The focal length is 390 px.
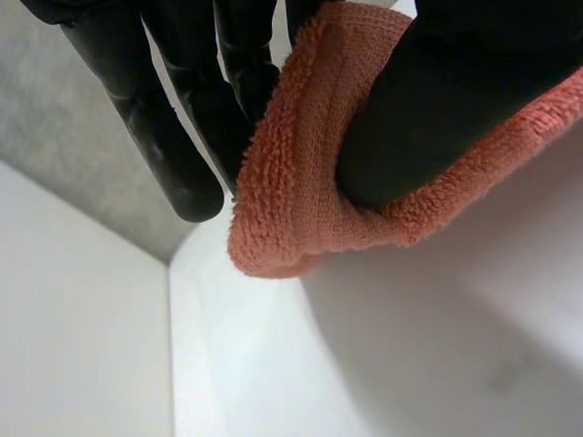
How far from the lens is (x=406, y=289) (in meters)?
0.272

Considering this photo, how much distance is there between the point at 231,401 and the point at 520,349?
24.6 cm

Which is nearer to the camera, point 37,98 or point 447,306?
point 447,306

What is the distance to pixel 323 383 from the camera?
0.278 m

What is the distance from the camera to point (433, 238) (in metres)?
0.281

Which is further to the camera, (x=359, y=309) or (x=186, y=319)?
(x=186, y=319)

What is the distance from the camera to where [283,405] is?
0.966 ft

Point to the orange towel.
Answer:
[299, 184]

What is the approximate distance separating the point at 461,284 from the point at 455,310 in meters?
0.018

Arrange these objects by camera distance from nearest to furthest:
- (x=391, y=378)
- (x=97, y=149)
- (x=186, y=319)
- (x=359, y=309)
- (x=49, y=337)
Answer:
(x=391, y=378) < (x=359, y=309) < (x=49, y=337) < (x=186, y=319) < (x=97, y=149)

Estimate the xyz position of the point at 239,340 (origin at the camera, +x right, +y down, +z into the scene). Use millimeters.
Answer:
(-52, 123, 391)

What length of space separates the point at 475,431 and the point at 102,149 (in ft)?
2.060

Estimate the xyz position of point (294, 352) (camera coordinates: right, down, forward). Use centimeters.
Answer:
(0.3, 11.1, 31.9)

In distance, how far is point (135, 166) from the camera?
0.650 meters

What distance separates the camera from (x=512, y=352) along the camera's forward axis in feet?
0.645

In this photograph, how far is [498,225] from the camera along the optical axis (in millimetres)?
247

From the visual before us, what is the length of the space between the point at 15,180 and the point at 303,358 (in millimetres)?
515

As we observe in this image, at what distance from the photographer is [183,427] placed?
377mm
